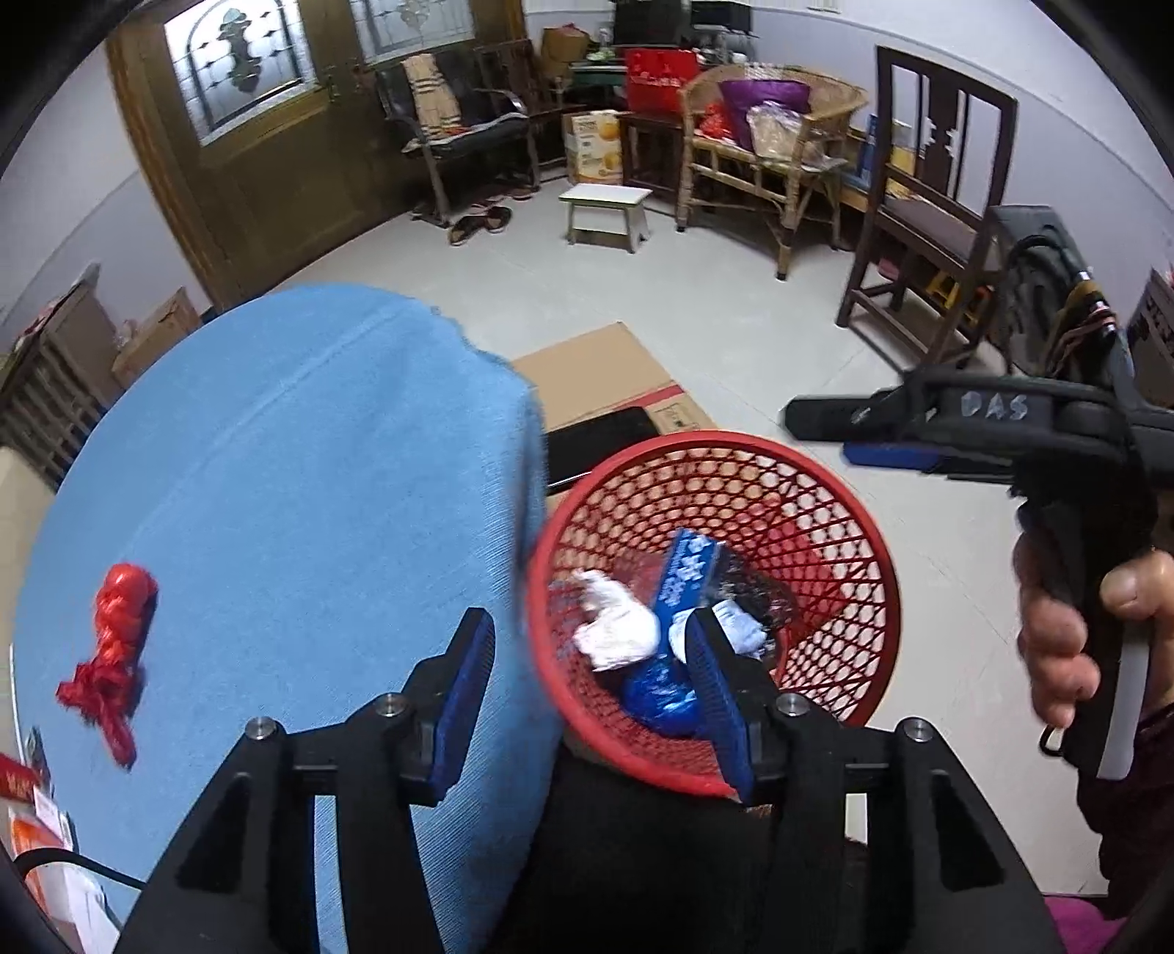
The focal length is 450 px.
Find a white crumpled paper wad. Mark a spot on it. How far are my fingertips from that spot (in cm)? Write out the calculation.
Where the fingertips would meet: at (584, 621), depth: about 13.1 cm
White crumpled paper wad: at (613, 630), depth: about 29.4 cm
Forward = object depth - fingertip depth = 29.4 - 13.1 = 16.3 cm
Right of the fingertips: about 1.9 cm
Down from the fingertips: about 5.0 cm
Straight-line distance = sqrt(forward^2 + right^2 + down^2) = sqrt(16.3^2 + 1.9^2 + 5.0^2) = 17.2 cm
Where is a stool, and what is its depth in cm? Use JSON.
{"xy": [604, 209], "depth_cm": 141.4}
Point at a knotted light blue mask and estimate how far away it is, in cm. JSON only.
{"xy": [742, 627], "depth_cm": 29.8}
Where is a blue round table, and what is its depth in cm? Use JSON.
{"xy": [293, 478], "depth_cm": 27.1}
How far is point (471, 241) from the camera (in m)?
1.73
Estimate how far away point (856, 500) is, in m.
0.28
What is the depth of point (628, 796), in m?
0.22
